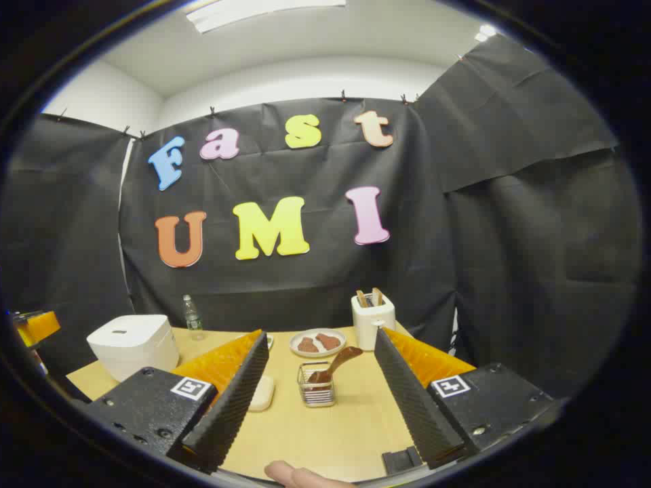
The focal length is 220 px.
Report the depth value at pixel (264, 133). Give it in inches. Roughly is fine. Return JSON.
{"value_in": 41}
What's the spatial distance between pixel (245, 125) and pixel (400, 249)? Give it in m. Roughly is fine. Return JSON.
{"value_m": 1.17}
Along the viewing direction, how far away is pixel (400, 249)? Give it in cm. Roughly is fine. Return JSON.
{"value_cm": 102}
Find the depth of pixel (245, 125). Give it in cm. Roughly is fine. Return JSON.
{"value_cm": 103}
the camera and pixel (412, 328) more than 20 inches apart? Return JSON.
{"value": true}
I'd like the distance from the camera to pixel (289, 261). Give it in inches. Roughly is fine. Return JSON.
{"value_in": 39}
